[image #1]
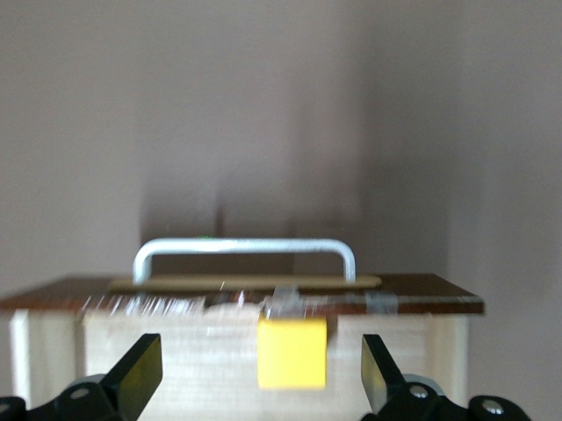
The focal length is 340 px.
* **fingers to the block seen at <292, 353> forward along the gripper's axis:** 0.107 meters
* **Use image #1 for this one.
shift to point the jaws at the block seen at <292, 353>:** Right 0.018 meters and down 0.060 meters
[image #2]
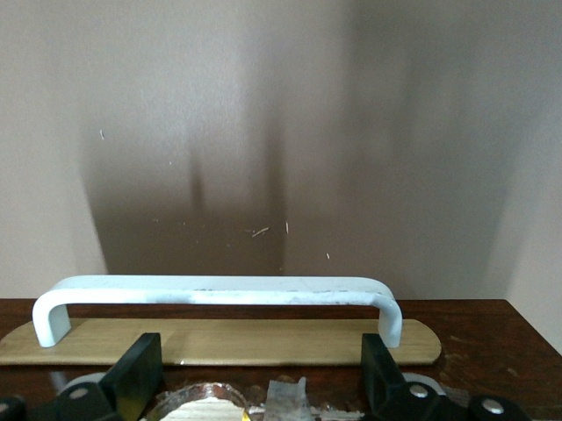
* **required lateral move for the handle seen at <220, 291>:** Left
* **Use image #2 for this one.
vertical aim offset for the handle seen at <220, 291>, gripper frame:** Up 0.028 meters
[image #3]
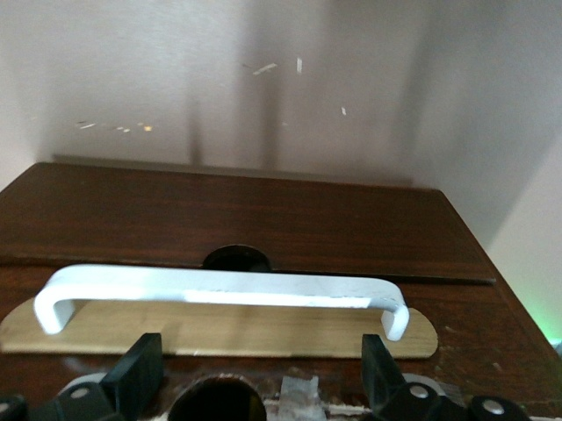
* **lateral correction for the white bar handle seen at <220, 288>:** Left 0.016 meters
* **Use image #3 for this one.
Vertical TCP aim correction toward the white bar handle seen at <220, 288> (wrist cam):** Up
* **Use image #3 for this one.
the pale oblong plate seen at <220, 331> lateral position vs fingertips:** Left 0.020 meters
